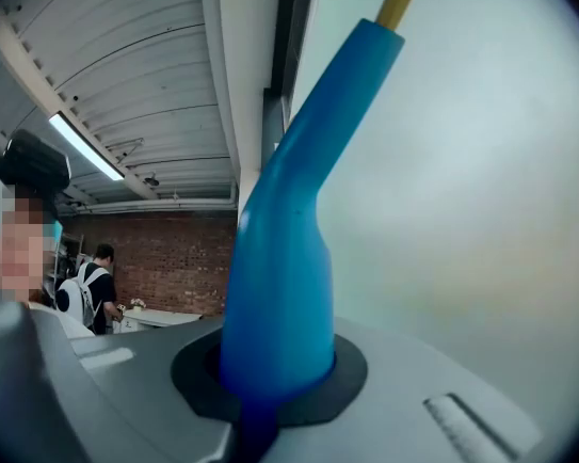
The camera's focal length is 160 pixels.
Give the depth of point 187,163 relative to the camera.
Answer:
184.8cm
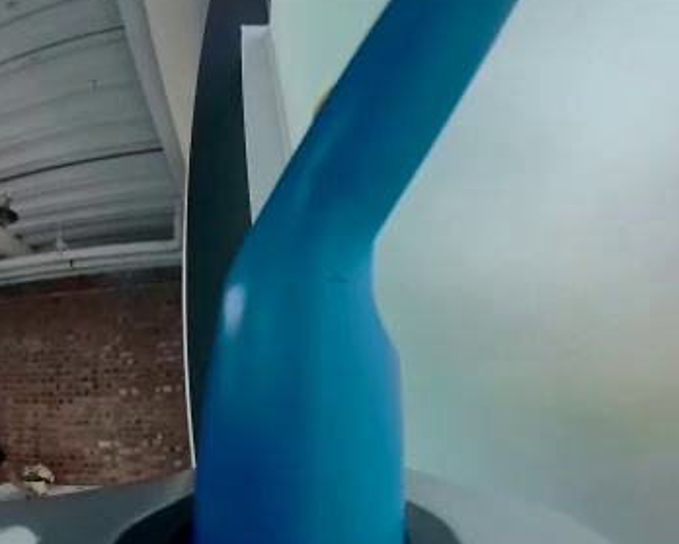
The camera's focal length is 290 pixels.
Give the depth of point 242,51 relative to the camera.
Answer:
39.5cm
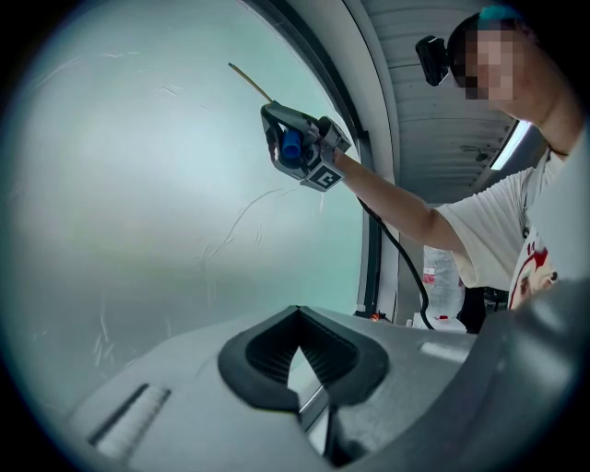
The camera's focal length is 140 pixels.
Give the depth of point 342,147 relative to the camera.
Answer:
26.3cm
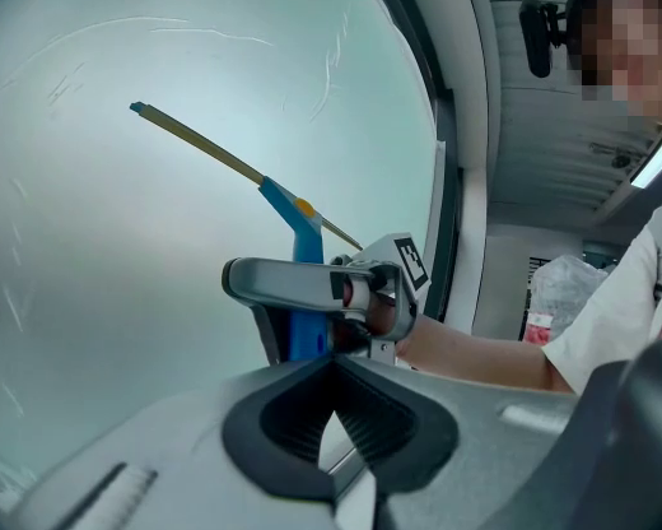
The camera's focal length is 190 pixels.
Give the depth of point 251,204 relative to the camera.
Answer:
18.1cm
